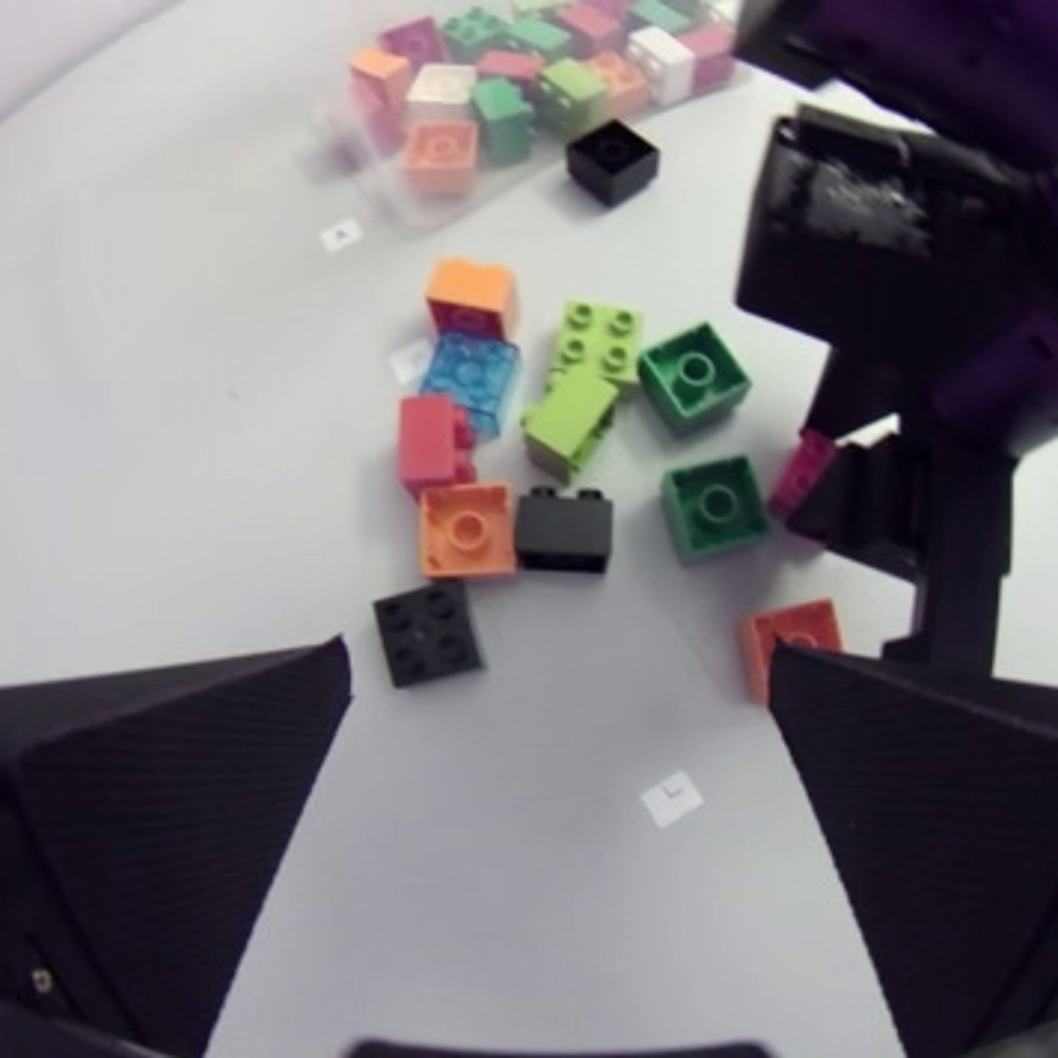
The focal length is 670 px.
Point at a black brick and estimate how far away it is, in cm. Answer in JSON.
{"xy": [429, 631], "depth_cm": 22.2}
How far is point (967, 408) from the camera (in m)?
0.149
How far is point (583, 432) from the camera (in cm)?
23.0
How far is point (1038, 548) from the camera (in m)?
0.242
